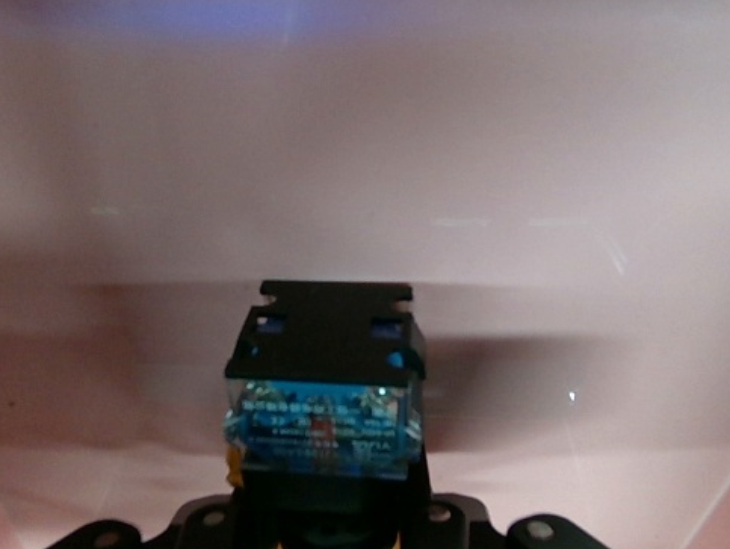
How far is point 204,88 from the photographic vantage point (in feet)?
0.335

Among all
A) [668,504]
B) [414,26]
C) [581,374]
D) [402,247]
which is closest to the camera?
[414,26]

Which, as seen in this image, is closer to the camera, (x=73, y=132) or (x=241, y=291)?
(x=73, y=132)

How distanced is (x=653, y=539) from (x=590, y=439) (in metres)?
0.058

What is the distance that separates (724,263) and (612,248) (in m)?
0.024

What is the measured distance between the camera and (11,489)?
0.602 ft

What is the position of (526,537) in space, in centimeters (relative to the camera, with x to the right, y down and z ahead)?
(3.0, 4.8, 10.8)

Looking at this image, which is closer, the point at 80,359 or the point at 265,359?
the point at 265,359

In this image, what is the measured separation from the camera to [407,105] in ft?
0.335

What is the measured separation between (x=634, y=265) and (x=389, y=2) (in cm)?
7.3

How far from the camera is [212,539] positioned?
111mm

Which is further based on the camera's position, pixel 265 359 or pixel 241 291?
pixel 241 291

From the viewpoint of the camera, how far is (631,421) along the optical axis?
151mm

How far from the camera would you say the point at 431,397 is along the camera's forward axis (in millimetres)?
149

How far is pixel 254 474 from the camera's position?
4.52 inches

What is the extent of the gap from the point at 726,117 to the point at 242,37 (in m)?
0.085

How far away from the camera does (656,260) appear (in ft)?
0.393

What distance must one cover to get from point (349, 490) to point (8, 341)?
9.2 cm

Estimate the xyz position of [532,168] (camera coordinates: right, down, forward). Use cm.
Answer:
(3.2, -2.0, 10.8)

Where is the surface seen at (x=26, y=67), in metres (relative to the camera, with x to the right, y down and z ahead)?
(-0.059, -0.036, 0.101)

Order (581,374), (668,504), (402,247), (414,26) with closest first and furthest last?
(414,26), (402,247), (581,374), (668,504)

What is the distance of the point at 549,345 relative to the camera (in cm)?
13.6
